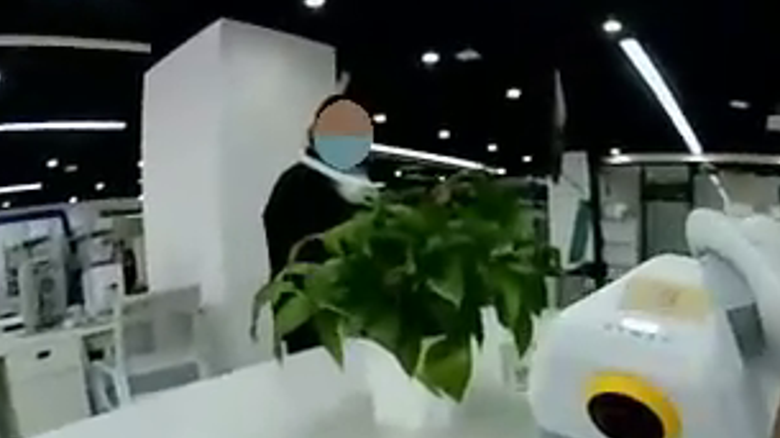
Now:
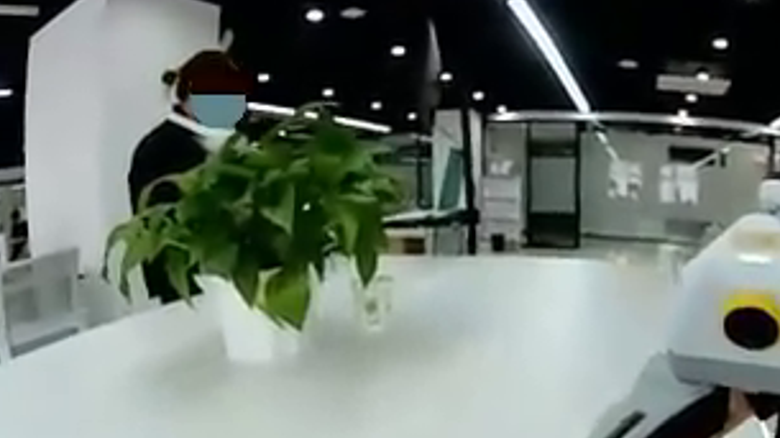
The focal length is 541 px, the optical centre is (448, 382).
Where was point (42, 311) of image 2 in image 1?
[160, 344]
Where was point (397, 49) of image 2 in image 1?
[512, 92]
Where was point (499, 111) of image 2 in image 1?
[613, 154]
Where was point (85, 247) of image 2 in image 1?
[207, 283]
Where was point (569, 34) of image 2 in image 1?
[679, 74]
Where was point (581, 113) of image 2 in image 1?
[694, 155]
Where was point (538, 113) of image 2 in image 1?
[651, 156]
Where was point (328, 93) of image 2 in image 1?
[444, 134]
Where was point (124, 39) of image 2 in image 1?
[238, 78]
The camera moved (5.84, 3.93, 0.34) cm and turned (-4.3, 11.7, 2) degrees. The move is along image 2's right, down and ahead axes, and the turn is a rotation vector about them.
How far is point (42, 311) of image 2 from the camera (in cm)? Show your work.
Match in image 1: (160, 344)
Lens distortion: too large to triangulate
Estimated depth ≈ 199.3 cm
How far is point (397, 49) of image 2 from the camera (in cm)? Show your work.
Match in image 1: (512, 92)
Lens distortion: too large to triangulate
Estimated depth ≈ 435.9 cm
